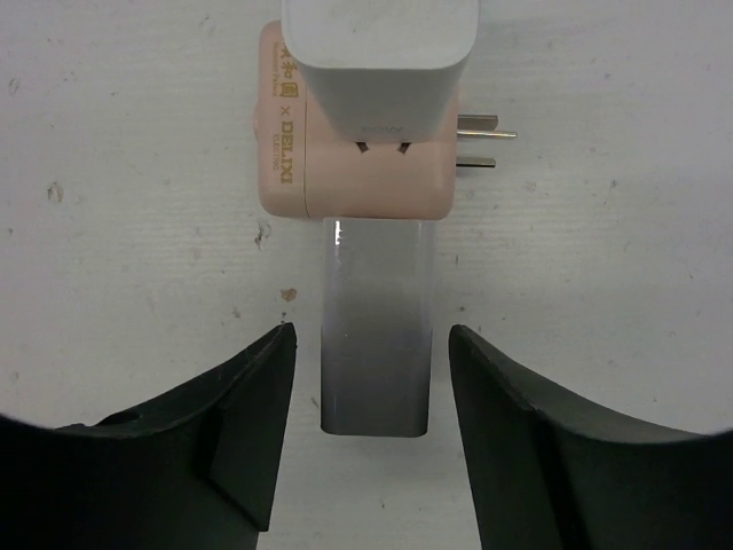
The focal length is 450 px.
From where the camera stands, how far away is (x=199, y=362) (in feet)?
0.628

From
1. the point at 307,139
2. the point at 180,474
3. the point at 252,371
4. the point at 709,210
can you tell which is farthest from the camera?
the point at 709,210

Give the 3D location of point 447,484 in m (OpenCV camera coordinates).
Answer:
(0.031, 0.087, 0.193)

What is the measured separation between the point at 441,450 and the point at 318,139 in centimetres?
13.7

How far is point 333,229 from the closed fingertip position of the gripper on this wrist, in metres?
0.043

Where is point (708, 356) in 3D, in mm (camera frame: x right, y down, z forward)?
(138, 31, 185)

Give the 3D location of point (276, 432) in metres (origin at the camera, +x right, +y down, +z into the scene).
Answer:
(-0.027, 0.041, 0.122)

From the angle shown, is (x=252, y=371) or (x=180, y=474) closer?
(x=180, y=474)

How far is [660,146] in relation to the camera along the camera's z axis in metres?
0.178

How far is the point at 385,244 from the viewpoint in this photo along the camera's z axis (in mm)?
122

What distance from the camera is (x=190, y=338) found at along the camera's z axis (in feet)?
0.626

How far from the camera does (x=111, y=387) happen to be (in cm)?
19.4

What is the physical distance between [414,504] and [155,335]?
0.437ft

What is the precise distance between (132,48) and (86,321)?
115 mm

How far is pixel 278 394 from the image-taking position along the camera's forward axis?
0.410ft

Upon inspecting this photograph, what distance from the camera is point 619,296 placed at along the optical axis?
0.604 feet

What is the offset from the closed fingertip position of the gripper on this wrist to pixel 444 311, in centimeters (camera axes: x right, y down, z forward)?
(3.0, -0.6, 3.7)

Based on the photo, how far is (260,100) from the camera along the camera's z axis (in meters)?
0.127

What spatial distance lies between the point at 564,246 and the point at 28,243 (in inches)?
8.85

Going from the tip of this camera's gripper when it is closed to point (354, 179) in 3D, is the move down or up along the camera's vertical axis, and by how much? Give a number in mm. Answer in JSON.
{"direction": "up", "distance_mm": 46}

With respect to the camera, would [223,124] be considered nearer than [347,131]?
No

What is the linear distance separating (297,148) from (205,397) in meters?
0.074

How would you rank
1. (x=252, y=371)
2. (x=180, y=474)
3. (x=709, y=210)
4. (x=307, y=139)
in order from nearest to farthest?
(x=180, y=474) < (x=252, y=371) < (x=307, y=139) < (x=709, y=210)

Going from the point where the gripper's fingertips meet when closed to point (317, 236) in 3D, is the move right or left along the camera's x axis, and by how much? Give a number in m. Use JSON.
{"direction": "left", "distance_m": 0.022}

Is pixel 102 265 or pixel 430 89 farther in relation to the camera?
pixel 102 265

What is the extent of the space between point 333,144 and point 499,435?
0.085m

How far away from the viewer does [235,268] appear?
7.38 inches
